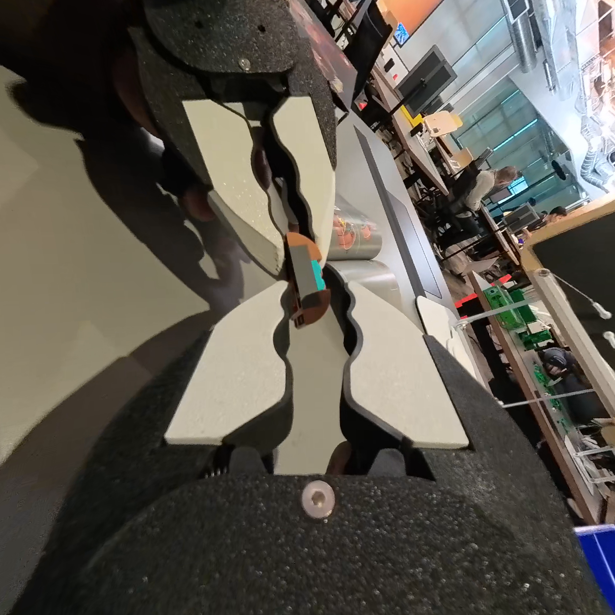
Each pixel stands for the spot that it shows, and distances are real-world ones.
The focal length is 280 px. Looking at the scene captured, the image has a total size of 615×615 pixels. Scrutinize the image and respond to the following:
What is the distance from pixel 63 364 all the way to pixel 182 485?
0.370ft

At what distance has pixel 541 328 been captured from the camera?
1649mm

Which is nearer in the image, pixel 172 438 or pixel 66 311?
pixel 172 438

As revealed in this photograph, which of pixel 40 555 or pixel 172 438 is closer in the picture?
pixel 172 438

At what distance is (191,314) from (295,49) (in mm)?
158

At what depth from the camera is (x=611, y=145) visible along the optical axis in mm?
4550

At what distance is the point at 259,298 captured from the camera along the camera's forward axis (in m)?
0.113

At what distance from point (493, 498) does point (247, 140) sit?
159 millimetres

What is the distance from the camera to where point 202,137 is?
0.130 meters

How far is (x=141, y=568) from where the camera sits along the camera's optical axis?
0.143ft

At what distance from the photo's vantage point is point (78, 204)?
16.4cm

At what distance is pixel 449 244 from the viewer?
3.960m

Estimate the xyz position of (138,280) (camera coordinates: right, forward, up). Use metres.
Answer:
(-0.098, 0.169, 0.017)

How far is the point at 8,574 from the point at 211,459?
0.103 m

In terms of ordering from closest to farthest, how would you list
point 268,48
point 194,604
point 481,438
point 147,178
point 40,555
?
1. point 194,604
2. point 481,438
3. point 40,555
4. point 268,48
5. point 147,178

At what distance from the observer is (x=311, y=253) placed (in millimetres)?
144

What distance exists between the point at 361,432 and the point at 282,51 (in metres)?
0.178

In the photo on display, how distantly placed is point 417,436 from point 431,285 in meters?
0.527

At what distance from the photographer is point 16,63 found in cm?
17.5

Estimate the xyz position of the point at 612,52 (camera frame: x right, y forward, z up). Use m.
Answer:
(4.407, 3.796, 3.686)

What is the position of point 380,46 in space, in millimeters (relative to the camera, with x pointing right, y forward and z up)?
(463, 1707, 1636)

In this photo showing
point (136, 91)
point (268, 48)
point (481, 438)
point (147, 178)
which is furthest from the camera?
point (147, 178)

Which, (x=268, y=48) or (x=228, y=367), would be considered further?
(x=268, y=48)
